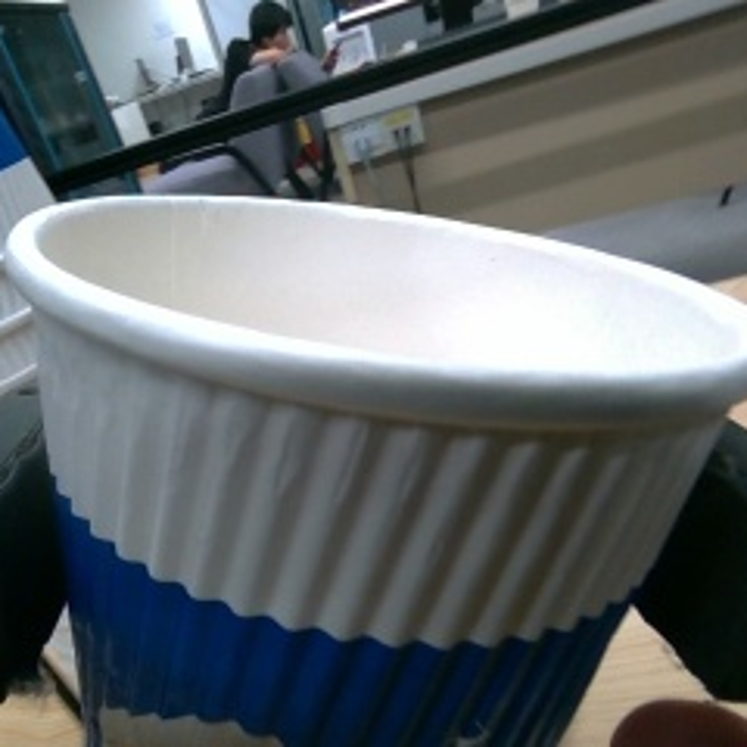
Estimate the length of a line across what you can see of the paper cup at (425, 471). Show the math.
Physical size ≈ 6.0 cm
Endpoints: (51, 471), (698, 471)
Apparent size = 698 - 51 = 647 px
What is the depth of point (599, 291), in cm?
9.4
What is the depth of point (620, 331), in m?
0.089
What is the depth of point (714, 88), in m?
1.338
